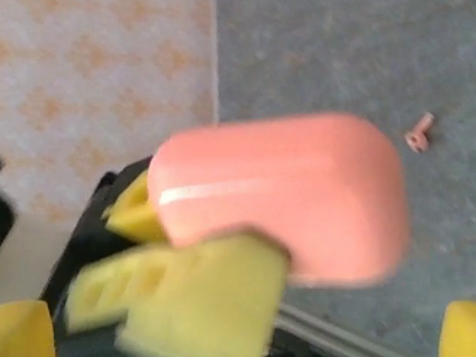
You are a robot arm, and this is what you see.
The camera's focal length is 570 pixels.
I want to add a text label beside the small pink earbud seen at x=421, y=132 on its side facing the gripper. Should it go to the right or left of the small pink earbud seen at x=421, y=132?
left
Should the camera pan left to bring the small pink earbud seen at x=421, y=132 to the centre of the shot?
no
